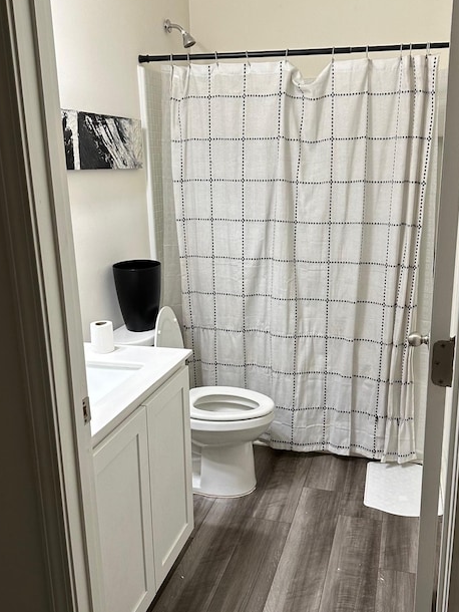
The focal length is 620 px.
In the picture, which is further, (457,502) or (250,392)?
(250,392)

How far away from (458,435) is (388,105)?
1947 mm

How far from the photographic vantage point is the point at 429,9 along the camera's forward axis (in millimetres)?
3046

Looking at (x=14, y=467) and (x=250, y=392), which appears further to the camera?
(x=250, y=392)

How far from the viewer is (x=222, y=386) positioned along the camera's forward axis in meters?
3.05

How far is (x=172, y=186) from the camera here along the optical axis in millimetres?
3044

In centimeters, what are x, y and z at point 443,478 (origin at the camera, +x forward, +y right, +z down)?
(253, 88, 71)

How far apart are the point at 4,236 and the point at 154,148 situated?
6.59 feet

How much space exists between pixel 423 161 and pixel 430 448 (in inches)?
69.1

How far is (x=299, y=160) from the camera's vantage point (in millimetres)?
2813

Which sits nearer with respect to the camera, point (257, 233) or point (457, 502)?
point (457, 502)

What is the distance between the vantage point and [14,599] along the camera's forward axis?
4.46 ft

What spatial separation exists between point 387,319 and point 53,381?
194 centimetres

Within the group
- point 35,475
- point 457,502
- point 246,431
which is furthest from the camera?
point 246,431

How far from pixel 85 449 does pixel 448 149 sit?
0.93m

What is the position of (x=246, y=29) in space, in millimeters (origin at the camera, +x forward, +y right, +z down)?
(3341, 89, -1467)

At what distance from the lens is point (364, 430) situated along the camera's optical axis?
3.00 metres

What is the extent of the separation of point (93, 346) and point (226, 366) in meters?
1.05

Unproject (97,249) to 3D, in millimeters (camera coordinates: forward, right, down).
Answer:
(2605, -547, -234)

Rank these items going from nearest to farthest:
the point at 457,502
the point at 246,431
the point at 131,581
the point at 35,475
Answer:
the point at 457,502 → the point at 35,475 → the point at 131,581 → the point at 246,431

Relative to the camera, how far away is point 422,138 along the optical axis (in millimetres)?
2622

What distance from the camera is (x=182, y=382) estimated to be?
2185mm

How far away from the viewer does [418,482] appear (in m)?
2.82
